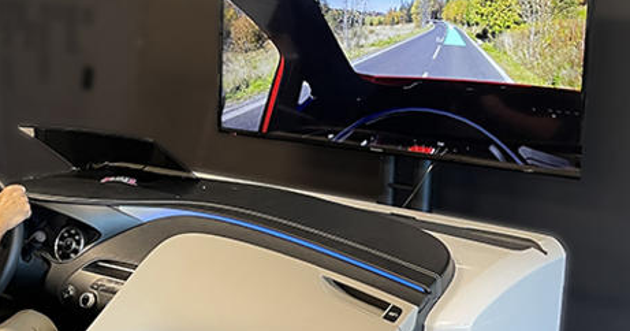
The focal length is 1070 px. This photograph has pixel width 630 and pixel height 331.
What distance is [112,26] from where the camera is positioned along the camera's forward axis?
3.67 meters

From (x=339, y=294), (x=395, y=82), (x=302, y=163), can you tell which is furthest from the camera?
(x=302, y=163)

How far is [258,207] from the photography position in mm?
2228

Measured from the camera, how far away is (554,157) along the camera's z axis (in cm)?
246

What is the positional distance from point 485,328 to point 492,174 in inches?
44.8

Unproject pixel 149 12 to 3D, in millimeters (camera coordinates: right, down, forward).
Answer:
(-557, -515, 3585)

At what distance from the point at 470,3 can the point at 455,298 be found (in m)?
0.79

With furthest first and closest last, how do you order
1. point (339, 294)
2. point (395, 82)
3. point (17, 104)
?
point (17, 104) > point (395, 82) > point (339, 294)

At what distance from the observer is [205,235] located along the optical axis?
2.13m

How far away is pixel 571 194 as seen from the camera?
297cm

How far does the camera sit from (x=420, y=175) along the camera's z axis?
2740mm

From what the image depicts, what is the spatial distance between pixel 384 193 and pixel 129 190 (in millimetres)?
787

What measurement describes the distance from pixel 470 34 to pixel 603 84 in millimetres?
563

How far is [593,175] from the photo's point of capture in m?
2.93

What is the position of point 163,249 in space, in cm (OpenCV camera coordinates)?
(-31, 17, 214)

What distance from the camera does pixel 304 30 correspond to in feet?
8.99

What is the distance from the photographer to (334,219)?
2210 mm

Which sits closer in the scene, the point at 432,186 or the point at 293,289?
the point at 293,289

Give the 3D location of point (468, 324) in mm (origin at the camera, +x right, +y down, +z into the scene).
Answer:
(269, 283, 1936)

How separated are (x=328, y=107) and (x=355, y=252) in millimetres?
777

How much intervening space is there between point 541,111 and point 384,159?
1.61ft

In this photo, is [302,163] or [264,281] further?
[302,163]

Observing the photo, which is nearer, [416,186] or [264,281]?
[264,281]
